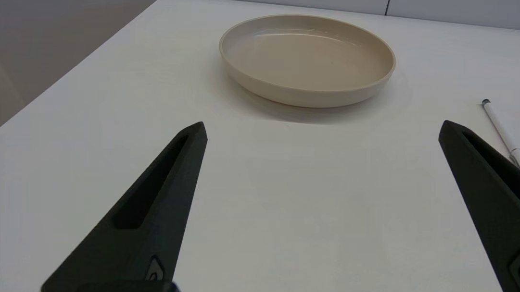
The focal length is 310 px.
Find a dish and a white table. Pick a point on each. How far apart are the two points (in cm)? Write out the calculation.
Dish: pixel (308, 58), depth: about 41.2 cm
White table: pixel (87, 111), depth: about 30.3 cm
Difference in the image plane: about 23.3 cm
Depth difference = 41.2 - 30.3 = 10.9 cm
Distance = sqrt(difference in the image plane^2 + depth difference^2) = sqrt(23.3^2 + 10.9^2) = 25.7 cm
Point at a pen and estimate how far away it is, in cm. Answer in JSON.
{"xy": [501, 132], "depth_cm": 33.1}
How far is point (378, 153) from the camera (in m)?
0.292
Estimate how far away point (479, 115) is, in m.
0.359
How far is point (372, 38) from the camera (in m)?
0.423
